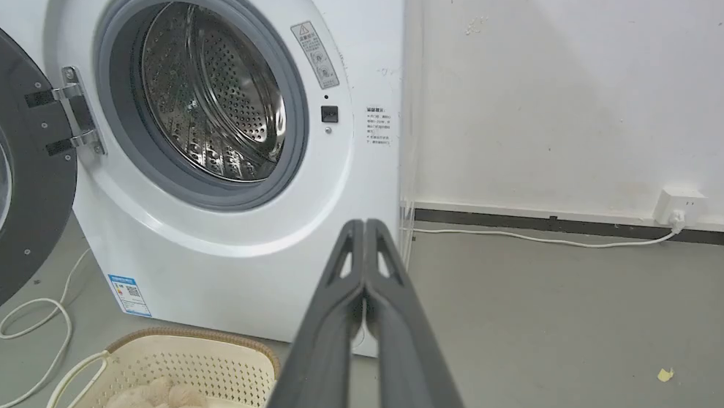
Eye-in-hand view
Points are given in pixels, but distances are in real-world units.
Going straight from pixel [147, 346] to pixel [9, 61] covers 46.4cm.
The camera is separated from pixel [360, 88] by 43.4cm.
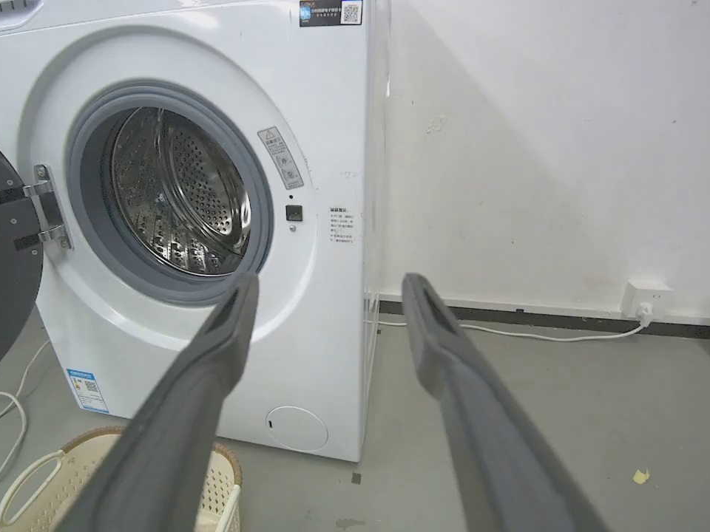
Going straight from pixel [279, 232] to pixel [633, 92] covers 85.1cm.
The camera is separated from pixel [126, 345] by 61.9cm.
